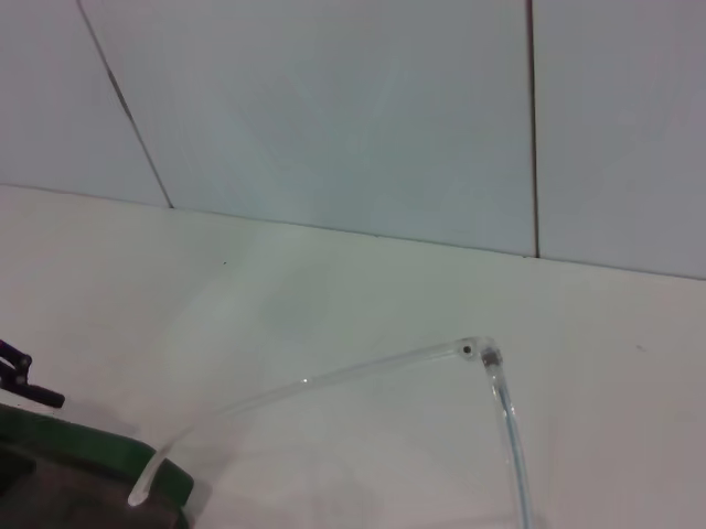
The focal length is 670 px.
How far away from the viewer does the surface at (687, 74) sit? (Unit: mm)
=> 394
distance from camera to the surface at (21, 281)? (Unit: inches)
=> 26.7
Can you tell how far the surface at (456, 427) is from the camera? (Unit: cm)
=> 42.5
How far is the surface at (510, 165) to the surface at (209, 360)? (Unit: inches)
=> 10.8
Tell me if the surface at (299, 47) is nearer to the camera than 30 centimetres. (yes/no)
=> no
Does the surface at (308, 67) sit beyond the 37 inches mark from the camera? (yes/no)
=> no
